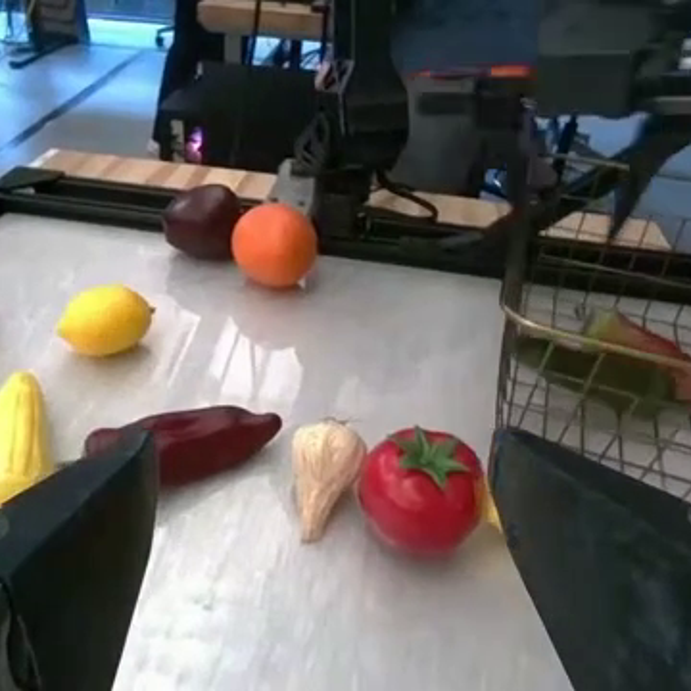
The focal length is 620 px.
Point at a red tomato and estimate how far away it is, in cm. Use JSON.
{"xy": [421, 480], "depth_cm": 32.2}
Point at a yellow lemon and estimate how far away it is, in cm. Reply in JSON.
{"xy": [104, 319], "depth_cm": 45.6}
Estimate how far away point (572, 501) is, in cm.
8.1
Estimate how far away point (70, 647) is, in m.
0.072
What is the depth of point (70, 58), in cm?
414.3
